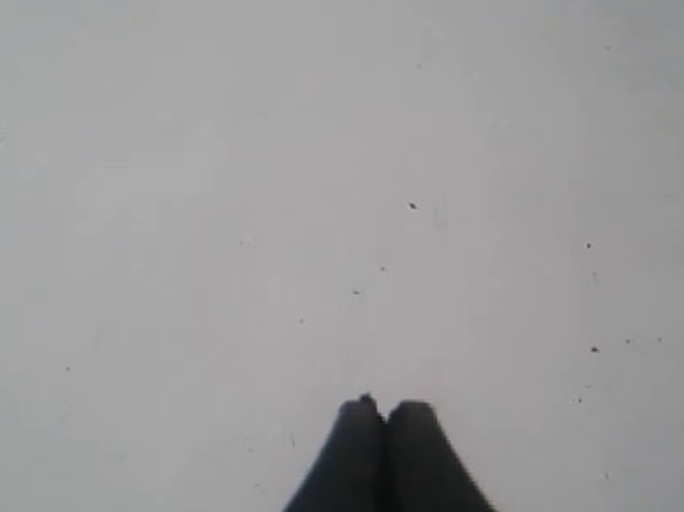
- What's the distance to the spot at pixel (393, 124) from the camera position, in inches?
- 15.8in
- What is the distance between the camera and the spot at pixel (371, 196), in inches?
- 14.4in
- Can you tell if the spot at pixel (167, 363) is more than 16in away from the camera?
- No
- What's the camera's distance to the spot at pixel (590, 84), in inches?
- 15.3in
- Which is more close to camera, the spot at pixel (563, 387) or the spot at pixel (640, 38)?
- The spot at pixel (563, 387)
